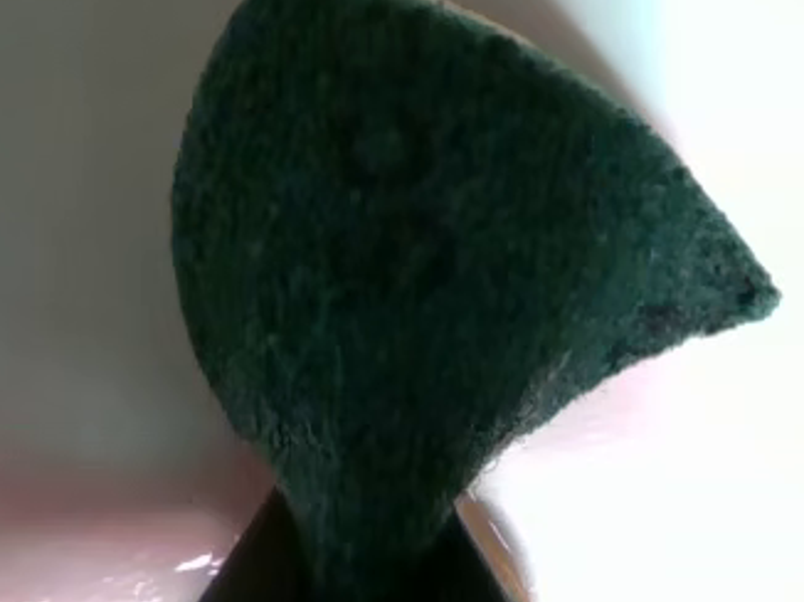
From the image, the width of the green sponge at [457, 245] is estimated at two inches.
